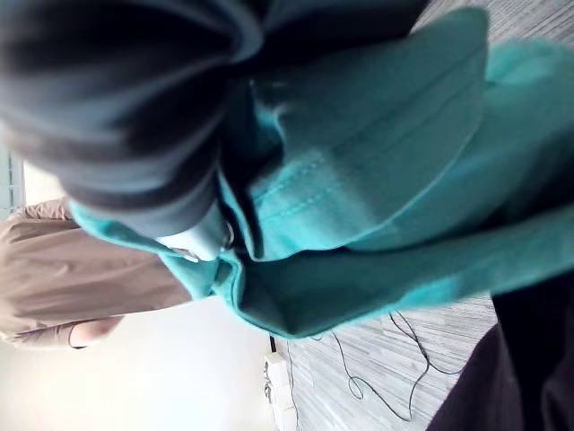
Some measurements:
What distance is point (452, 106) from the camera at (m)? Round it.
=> 0.08 m.
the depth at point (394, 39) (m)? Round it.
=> 0.07 m.
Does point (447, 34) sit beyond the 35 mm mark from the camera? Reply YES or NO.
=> YES.
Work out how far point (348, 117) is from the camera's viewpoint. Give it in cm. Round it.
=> 7 cm.
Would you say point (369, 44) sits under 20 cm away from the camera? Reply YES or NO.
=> YES.
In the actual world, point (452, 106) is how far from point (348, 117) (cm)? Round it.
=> 3 cm.
